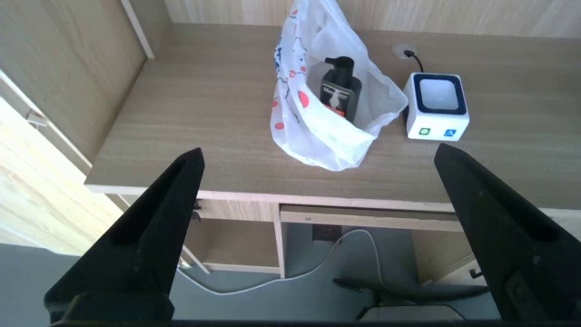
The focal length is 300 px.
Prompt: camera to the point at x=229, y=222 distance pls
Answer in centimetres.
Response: 104.3 centimetres

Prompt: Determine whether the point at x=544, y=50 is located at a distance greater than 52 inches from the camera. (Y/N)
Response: N

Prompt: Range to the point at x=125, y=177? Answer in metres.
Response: 0.481 metres

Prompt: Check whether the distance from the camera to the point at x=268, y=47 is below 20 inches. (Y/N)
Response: N

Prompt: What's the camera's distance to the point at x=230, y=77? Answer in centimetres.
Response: 61.3 centimetres

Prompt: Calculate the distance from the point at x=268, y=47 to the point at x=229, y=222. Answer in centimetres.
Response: 60.5 centimetres

